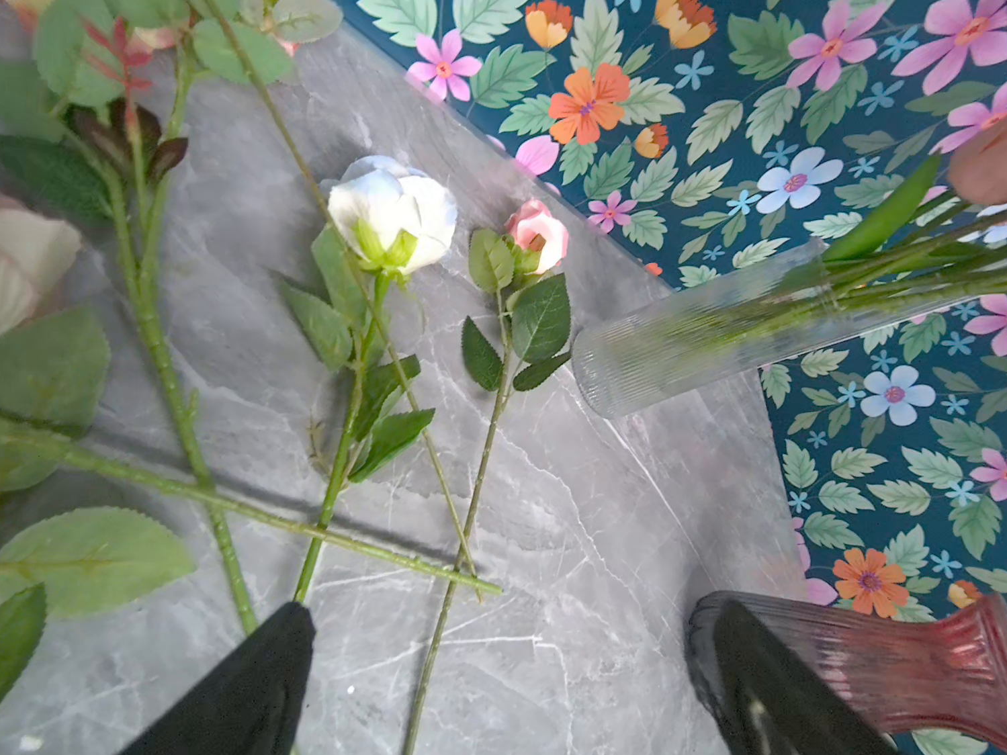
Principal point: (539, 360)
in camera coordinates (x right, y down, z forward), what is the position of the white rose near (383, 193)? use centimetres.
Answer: (-7.6, -9.0, 24.8)
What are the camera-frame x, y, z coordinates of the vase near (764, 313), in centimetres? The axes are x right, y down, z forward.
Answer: (17.5, -3.7, 32.3)
